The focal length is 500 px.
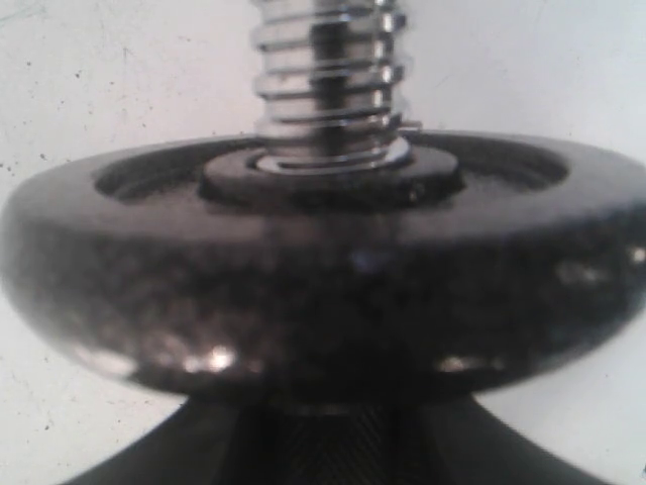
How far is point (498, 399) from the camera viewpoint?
7.29 inches

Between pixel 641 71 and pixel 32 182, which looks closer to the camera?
pixel 32 182

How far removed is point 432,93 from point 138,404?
4.88 inches

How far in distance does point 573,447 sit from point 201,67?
0.635 feet

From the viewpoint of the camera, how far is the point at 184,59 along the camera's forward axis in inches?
5.11

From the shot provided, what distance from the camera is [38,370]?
132 millimetres

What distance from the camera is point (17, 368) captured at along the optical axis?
13.1 cm

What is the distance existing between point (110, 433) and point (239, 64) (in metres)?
0.11

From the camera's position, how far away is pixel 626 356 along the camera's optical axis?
0.20 meters

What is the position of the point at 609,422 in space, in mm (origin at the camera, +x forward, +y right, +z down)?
(198, 113, 80)

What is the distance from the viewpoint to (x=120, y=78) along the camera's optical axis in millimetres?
127

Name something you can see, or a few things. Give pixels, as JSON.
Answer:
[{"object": "thread", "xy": [328, 76]}]

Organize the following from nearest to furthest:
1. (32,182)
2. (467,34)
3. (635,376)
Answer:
(32,182)
(467,34)
(635,376)

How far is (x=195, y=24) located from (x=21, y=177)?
0.06 m

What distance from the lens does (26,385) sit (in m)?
0.13

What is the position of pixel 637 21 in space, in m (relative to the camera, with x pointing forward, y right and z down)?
(0.167, 0.105, -0.066)

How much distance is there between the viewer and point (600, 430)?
197mm

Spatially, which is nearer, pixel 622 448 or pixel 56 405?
pixel 56 405
